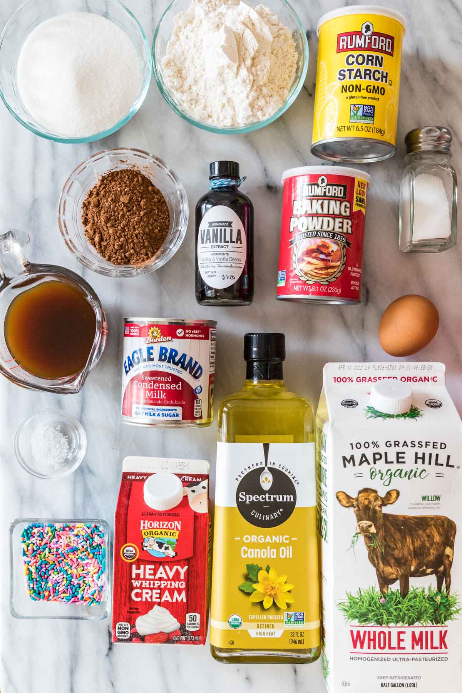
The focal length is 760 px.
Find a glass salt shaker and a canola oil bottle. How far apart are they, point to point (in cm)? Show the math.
Glass salt shaker: at (428, 192), depth ≈ 62.2 cm
Canola oil bottle: at (265, 518), depth ≈ 59.2 cm
Gap across the image ≈ 29.2 cm
Depth gap = 62.2 − 59.2 = 3.0 cm
Total distance = √(gap across the image² + depth gap²) = √(29.2² + 3.0²) = 29.4 cm
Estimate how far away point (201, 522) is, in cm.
59.9
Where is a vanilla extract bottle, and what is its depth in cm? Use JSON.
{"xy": [224, 240], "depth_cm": 60.0}
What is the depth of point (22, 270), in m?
0.612
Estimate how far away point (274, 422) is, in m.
0.600
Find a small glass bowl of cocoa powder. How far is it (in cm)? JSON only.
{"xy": [123, 213], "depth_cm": 61.0}
